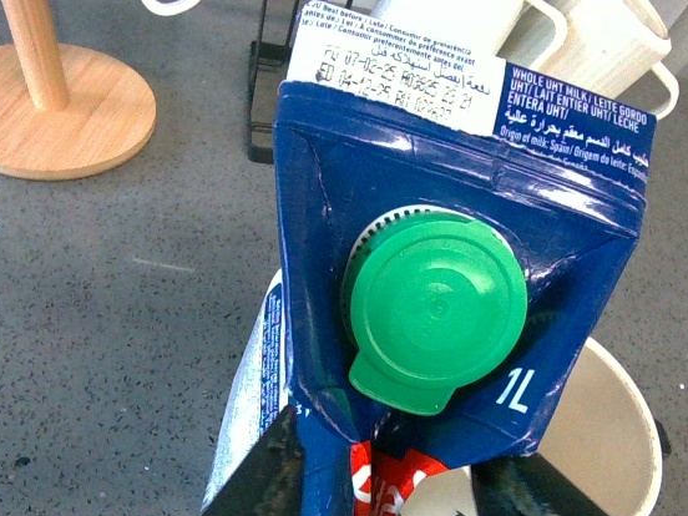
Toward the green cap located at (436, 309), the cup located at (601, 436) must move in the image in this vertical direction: up.
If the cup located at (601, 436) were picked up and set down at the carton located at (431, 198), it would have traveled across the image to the left.
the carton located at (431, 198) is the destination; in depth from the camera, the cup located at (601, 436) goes closer
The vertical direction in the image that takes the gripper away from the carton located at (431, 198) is down.
